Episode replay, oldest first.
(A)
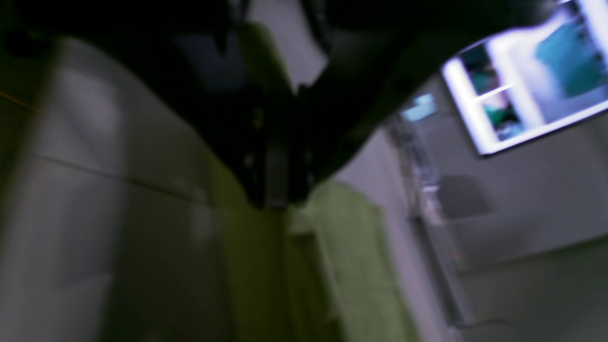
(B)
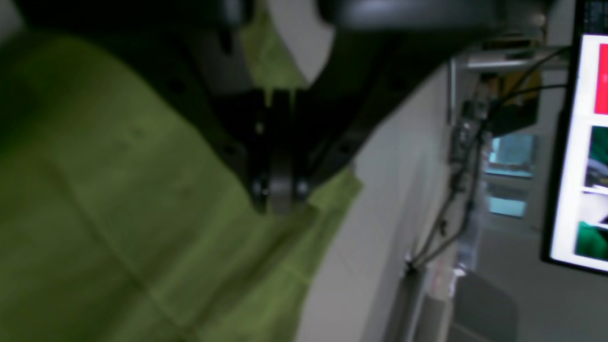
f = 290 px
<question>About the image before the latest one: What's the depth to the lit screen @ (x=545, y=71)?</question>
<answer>72.6 cm</answer>
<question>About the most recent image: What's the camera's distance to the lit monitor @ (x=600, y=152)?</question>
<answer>57.0 cm</answer>
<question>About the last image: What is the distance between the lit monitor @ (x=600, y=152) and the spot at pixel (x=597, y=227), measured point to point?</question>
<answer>13.5 cm</answer>
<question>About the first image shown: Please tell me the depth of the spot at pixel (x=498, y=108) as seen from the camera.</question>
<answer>76.9 cm</answer>
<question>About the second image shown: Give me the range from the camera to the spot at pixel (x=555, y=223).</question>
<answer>60.6 cm</answer>
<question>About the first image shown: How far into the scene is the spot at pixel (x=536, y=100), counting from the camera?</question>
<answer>74.4 cm</answer>
